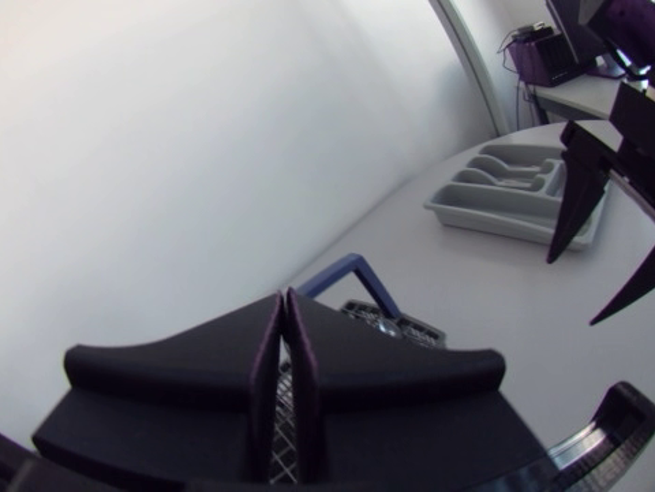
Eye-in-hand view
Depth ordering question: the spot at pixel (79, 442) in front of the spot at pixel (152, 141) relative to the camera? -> yep
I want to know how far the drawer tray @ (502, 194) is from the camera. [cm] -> 51.4
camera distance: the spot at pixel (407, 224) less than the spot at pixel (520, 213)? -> nope
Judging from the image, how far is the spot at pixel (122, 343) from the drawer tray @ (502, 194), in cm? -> 87.3
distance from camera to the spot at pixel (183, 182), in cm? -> 61.8
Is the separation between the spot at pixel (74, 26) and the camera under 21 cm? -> nope
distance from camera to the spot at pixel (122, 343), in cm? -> 58.5
